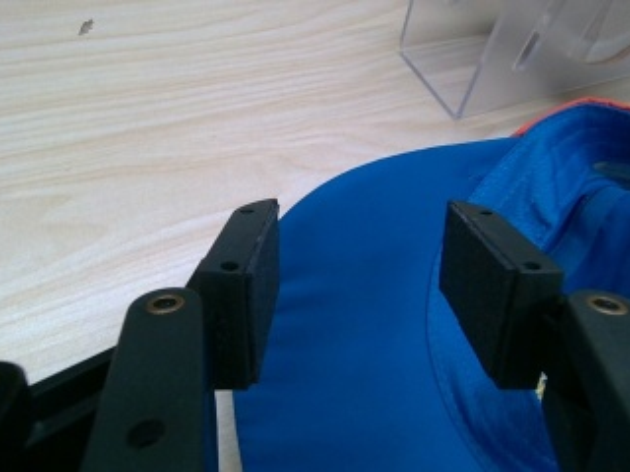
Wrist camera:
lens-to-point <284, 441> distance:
135 millimetres
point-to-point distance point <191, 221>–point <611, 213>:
169 millimetres
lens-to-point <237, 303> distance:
80 millimetres
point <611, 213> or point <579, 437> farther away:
point <611, 213>
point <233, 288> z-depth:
79 millimetres
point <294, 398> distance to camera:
139 millimetres
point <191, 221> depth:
183 millimetres
